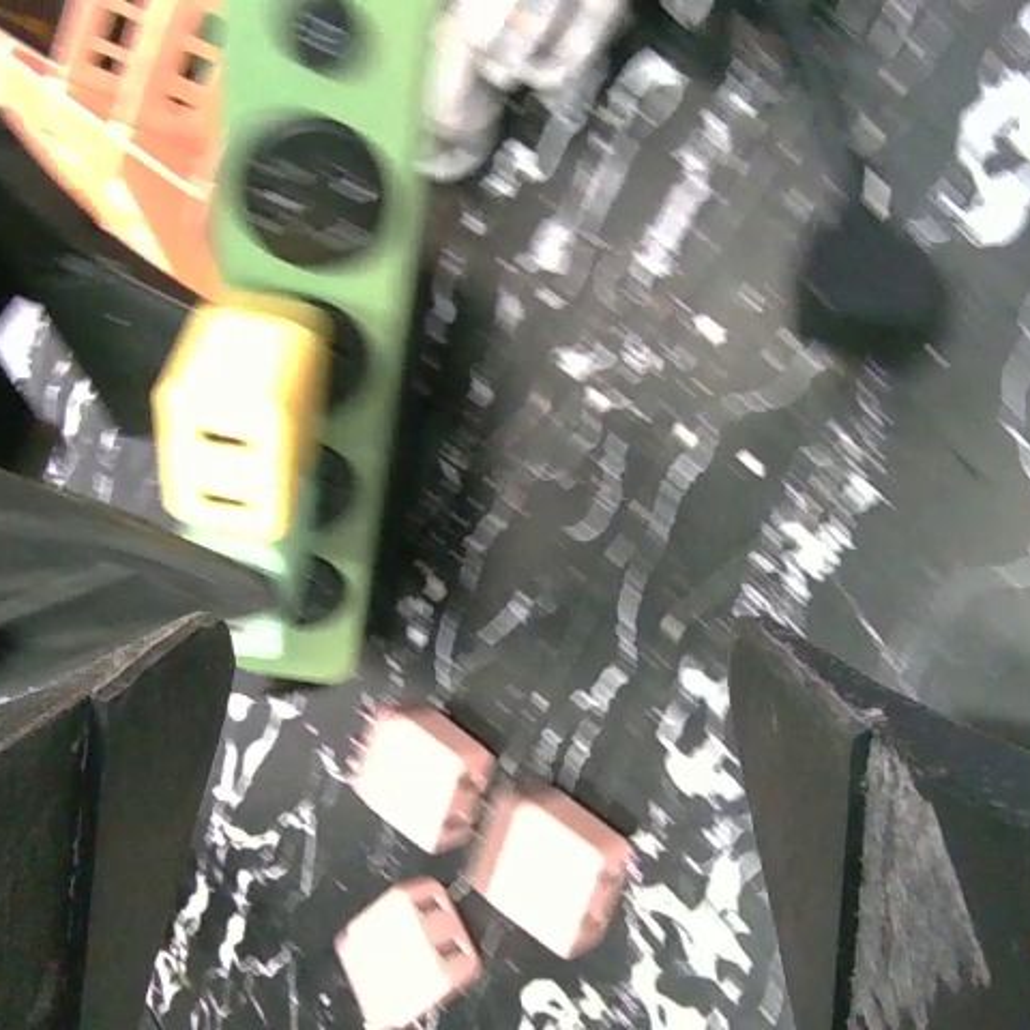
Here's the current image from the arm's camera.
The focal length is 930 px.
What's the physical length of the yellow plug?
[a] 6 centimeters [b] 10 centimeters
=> a
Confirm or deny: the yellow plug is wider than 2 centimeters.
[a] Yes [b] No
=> a
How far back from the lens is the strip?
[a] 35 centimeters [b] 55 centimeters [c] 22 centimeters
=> c
